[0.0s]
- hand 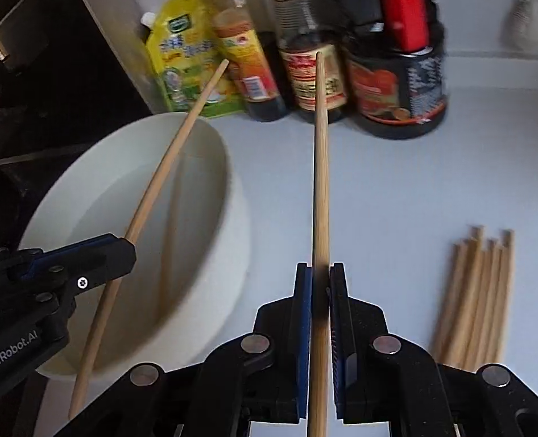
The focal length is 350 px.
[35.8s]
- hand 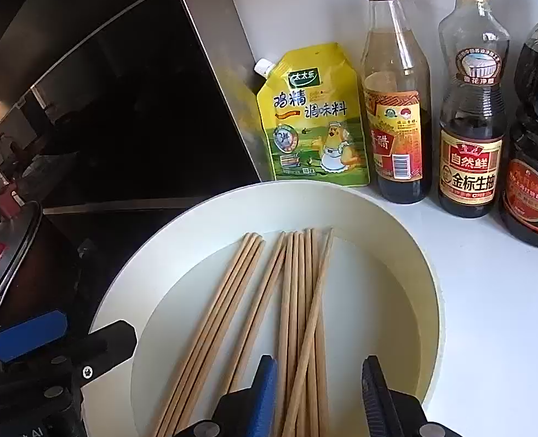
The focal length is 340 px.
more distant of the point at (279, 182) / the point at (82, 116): The point at (82, 116)
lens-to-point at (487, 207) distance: 30.1 cm
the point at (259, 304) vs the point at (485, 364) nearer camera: The point at (485, 364)
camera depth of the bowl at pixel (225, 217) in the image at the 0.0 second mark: 23.7 cm
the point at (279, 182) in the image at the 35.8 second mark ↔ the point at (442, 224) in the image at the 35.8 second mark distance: 17.3 cm
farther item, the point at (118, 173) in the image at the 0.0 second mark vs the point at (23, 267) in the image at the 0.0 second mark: The point at (118, 173) in the image at the 0.0 second mark
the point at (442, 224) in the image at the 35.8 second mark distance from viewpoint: 32.1 cm
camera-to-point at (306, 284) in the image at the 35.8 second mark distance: 28.4 cm
